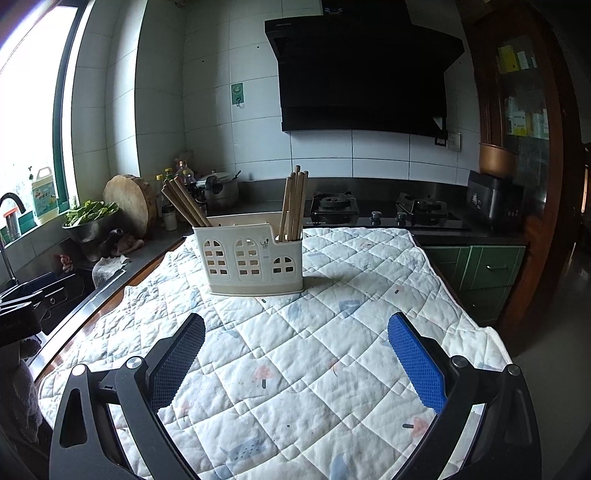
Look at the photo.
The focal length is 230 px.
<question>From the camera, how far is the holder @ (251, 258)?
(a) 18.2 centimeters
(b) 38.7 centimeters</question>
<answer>(b) 38.7 centimeters</answer>
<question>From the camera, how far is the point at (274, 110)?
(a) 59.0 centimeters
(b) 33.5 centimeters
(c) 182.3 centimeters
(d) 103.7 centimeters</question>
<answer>(d) 103.7 centimeters</answer>
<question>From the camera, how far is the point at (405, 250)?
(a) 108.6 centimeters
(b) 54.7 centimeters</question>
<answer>(b) 54.7 centimeters</answer>
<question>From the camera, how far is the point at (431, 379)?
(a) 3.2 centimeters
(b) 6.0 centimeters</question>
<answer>(b) 6.0 centimeters</answer>
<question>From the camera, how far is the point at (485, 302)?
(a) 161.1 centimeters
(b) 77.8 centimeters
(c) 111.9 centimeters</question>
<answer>(b) 77.8 centimeters</answer>
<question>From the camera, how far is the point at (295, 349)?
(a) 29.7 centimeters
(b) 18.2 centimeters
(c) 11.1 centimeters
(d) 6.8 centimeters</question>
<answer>(a) 29.7 centimeters</answer>
